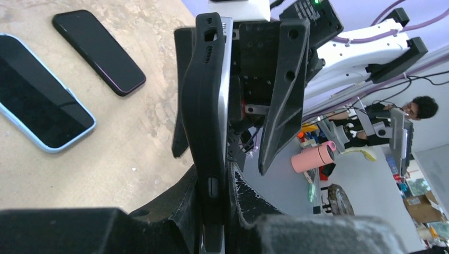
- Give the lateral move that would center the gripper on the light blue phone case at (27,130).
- 22 centimetres to the left or so.
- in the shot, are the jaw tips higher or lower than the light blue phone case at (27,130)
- In the shot, the jaw tips appear lower than the light blue phone case at (27,130).
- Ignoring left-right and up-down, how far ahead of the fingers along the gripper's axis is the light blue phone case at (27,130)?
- About 9 centimetres.
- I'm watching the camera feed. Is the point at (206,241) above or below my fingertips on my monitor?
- In the frame, the point at (206,241) is below the fingertips.
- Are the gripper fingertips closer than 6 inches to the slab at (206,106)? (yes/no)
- yes
